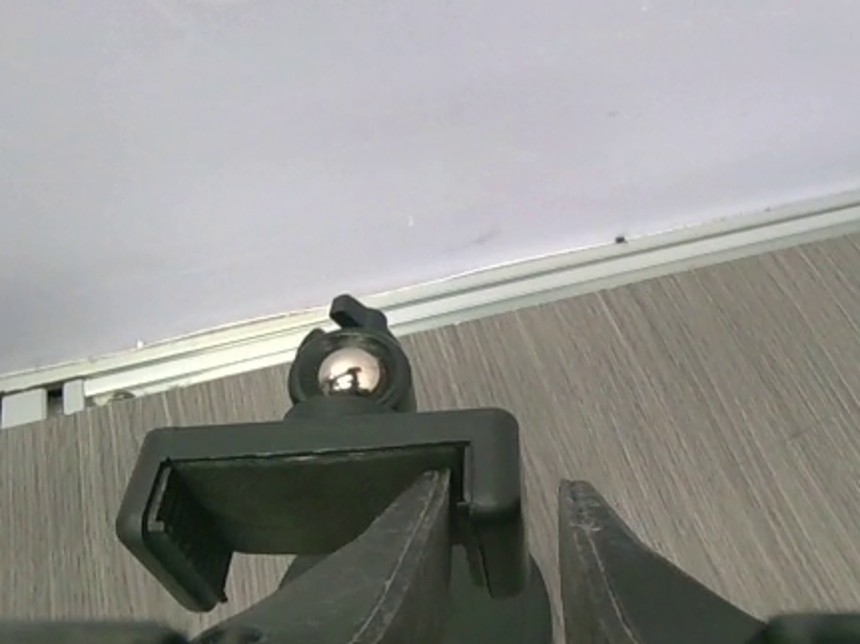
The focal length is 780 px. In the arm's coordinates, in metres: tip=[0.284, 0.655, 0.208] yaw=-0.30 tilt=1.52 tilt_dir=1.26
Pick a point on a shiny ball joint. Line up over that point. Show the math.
Shiny ball joint: pixel (346, 369)
Going straight down, the gripper lands at: (501, 499)
Offset right in the picture ≈ -0.034 m
Offset up in the picture ≈ 0.033 m
Picture right, in the arm's axes = (cos(yaw), sin(yaw)) = (cos(-0.30), sin(-0.30)) = (0.955, -0.296)
Picture up, in the arm's axes = (-sin(yaw), cos(yaw)) = (0.296, 0.955)
Move = offset right * picture right + offset up * picture up = -0.034 * (0.955, -0.296) + 0.033 * (0.296, 0.955) = (-0.023, 0.042) m
Goal = tip + move = (0.284, 0.655) + (-0.023, 0.042) = (0.261, 0.697) m
Distance to move = sqrt((-0.023)^2 + 0.042^2) = 0.048 m
Lined up before the move (within 0.02 m)? 0.048 >= 0.02, so no
